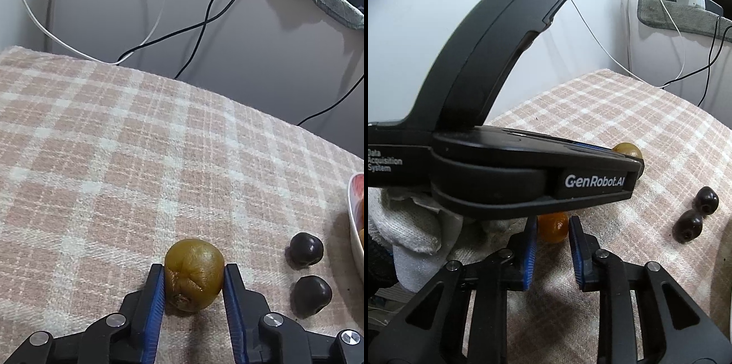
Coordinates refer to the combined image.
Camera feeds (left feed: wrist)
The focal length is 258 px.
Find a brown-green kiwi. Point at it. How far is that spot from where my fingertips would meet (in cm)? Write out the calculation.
Where the fingertips would meet: pixel (194, 273), depth ≈ 13.1 cm
Brown-green kiwi: pixel (194, 280), depth ≈ 10.8 cm
Ahead = object depth - fingertip depth = 10.8 - 13.1 = -2.3 cm
Right of the fingertips ≈ 0.0 cm
Down from the fingertips ≈ -0.3 cm
Distance = sqrt(ahead^2 + right^2 + down^2) = sqrt((-2.3)^2 + 0.0^2 + (-0.3)^2) = 2.3 cm
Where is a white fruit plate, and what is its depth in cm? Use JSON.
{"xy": [360, 260], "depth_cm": 16.1}
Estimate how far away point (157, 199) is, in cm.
15.6
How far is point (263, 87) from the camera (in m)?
0.41
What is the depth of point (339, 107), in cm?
43.1
